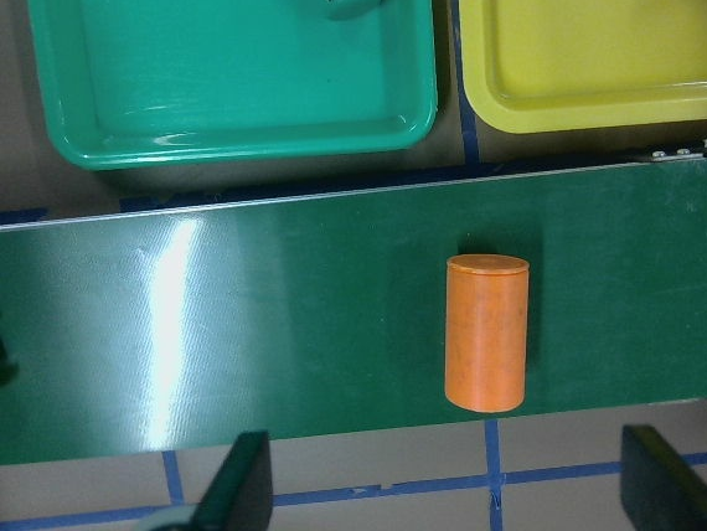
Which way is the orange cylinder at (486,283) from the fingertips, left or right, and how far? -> 3.4 cm to the right
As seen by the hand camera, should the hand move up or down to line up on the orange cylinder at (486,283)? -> up
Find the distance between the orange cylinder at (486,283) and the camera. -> approx. 30.8 cm
